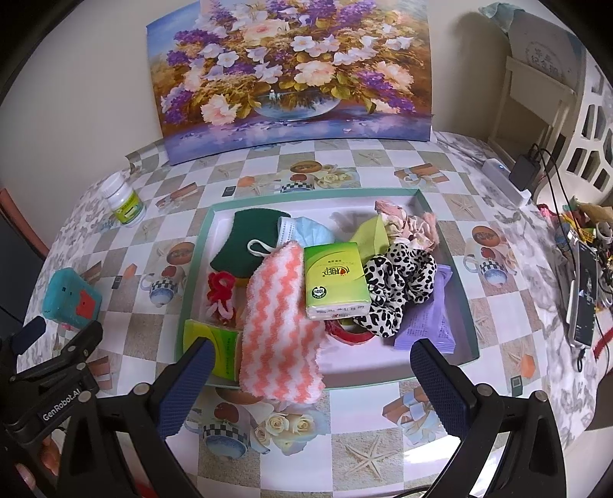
[INFO] the pink-and-white zigzag cloth located at 281,325 depth from viewpoint: 176 millimeters
[INFO] which nearer the pink scrunchie located at 410,226 or the leopard scrunchie located at 402,283: the leopard scrunchie
[INFO] distance from camera to the purple packet located at 429,325: 191 millimeters
[INFO] the dark green sponge located at 252,234 depth estimate: 263 millimeters
[INFO] depth of the flower painting located at 291,72: 332 millimeters
